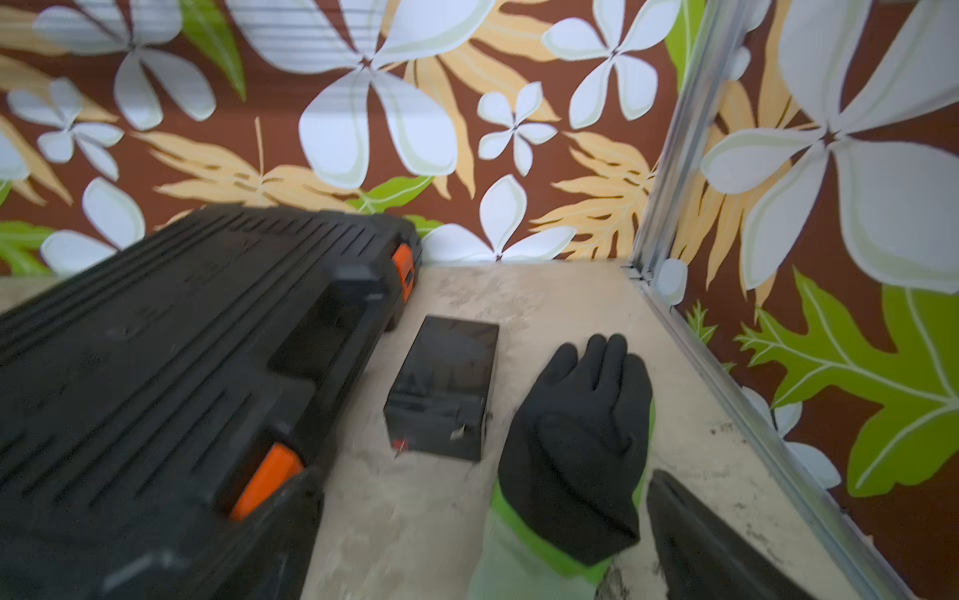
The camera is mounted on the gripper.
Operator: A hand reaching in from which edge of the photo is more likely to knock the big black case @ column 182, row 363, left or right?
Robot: left
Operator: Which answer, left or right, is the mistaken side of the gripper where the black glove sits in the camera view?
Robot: left
